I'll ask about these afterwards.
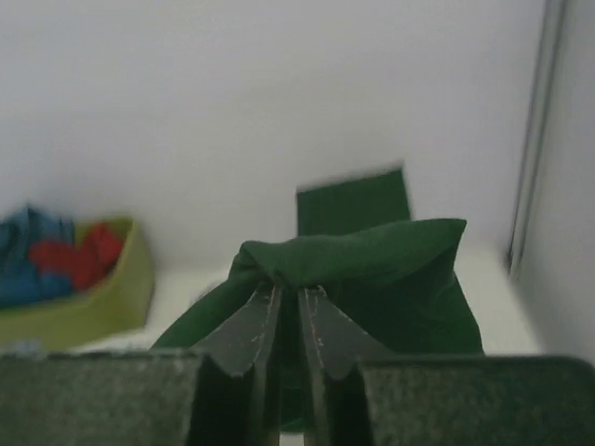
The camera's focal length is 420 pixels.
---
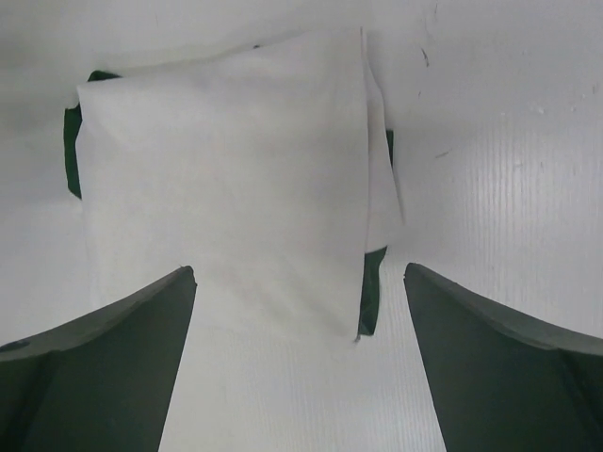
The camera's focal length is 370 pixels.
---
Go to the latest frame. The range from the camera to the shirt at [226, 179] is 326 mm.
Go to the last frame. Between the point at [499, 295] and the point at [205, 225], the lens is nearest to the point at [499, 295].
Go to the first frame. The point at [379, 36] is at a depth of 650 mm.
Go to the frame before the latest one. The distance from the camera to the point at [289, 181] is 825 mm.
